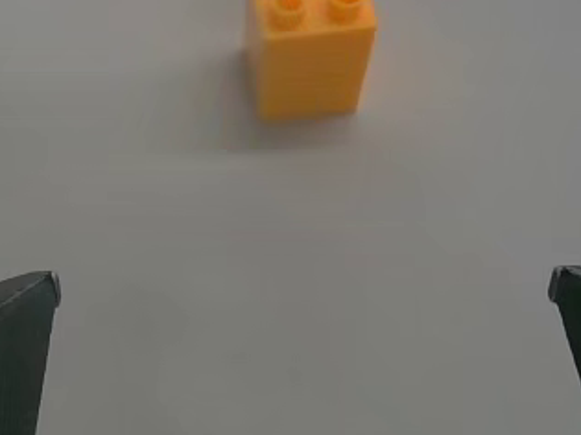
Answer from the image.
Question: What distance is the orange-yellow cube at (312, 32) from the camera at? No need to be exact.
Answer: 7 inches.

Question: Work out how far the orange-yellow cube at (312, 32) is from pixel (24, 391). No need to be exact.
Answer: 5 inches.

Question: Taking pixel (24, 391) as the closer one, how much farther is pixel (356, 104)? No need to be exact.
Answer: 5 inches.

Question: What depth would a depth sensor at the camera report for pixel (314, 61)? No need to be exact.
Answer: 8 inches.

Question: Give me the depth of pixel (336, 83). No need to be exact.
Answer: 8 inches.

